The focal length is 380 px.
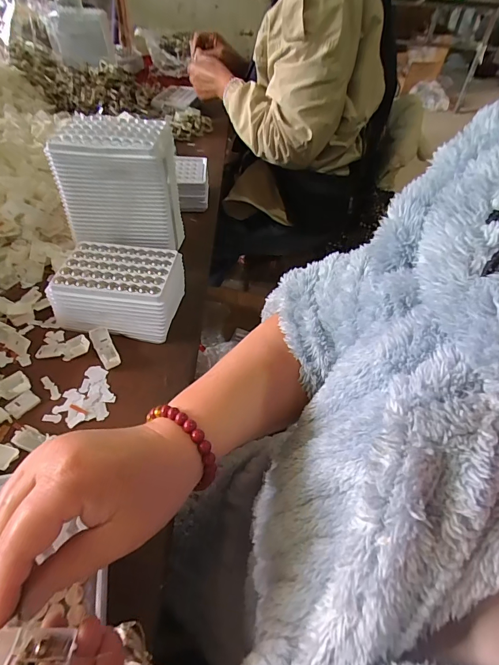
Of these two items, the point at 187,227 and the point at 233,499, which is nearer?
the point at 233,499

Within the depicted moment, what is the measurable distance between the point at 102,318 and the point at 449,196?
0.362 m

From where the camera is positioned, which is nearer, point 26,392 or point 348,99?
point 26,392

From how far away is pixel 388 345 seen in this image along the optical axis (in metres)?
0.180

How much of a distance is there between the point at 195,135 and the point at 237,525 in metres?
0.830

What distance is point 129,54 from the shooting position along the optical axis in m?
1.222

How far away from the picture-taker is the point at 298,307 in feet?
1.026

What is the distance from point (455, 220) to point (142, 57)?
4.686 feet

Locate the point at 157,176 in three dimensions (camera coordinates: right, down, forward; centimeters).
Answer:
(-10.9, -18.6, 44.6)

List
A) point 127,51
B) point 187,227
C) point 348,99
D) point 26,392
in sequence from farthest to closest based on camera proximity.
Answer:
point 127,51
point 348,99
point 187,227
point 26,392

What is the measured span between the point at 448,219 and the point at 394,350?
0.066 metres

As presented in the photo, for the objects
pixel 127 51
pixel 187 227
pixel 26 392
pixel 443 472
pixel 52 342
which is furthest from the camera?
pixel 127 51

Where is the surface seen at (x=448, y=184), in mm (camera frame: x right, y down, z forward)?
(98, -73, 184)

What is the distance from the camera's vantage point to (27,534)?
0.558 ft

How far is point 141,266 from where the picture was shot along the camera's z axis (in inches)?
17.13

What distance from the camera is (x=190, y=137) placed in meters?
0.869

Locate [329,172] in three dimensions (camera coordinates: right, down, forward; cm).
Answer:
(19.4, -38.5, 90.6)

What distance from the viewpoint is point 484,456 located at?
0.425 ft

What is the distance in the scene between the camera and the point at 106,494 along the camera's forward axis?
0.184 metres

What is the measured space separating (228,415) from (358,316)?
11.6 cm

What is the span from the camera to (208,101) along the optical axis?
94.7cm

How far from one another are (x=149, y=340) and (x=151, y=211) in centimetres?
17.2
